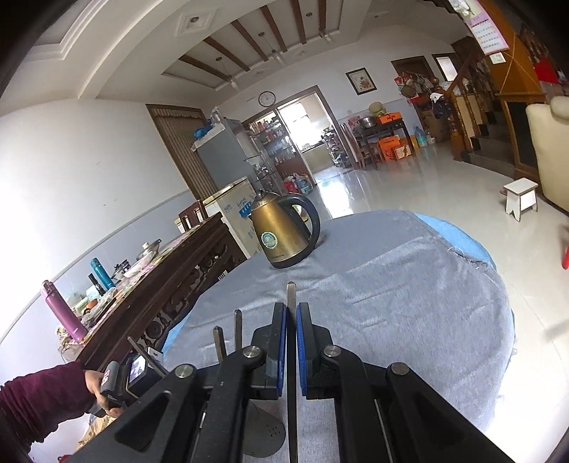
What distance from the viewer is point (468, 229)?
112.2cm

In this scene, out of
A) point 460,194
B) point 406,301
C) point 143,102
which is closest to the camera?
point 406,301

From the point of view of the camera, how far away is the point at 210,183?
113.27 inches

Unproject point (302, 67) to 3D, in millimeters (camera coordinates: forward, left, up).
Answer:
(3203, -282, 3648)

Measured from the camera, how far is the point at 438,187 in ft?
5.97

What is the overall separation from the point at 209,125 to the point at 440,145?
13.320 ft

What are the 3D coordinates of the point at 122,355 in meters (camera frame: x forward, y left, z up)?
(0.415, 0.452, -0.284)

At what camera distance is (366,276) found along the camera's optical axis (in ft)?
1.40

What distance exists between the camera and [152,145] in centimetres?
196.2

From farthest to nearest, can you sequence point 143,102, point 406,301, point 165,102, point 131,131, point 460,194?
1. point 165,102
2. point 143,102
3. point 131,131
4. point 460,194
5. point 406,301

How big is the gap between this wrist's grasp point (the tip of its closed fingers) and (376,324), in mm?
246

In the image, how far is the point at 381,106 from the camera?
324.1cm

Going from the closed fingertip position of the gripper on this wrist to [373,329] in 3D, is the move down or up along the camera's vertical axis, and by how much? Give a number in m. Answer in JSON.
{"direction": "down", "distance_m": 0.086}

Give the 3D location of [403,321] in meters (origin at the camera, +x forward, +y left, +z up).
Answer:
(0.291, -0.177, -0.108)

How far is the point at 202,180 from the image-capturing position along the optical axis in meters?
2.74

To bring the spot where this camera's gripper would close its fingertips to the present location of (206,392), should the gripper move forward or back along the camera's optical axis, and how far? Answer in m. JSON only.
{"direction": "back", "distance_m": 0.068}

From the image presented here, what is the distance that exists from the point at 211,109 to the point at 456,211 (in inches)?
175.00

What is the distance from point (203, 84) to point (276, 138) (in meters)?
1.93

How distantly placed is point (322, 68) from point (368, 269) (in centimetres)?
458.3

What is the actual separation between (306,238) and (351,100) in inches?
167.42

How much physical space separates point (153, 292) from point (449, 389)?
2.502 feet

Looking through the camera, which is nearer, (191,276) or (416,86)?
(191,276)

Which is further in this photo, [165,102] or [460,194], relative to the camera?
[165,102]

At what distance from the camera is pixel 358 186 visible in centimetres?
298.8

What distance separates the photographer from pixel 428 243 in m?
0.40

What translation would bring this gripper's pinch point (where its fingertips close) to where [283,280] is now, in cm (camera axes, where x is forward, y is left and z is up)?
(44.7, 1.3, -4.0)

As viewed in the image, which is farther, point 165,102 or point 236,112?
point 236,112
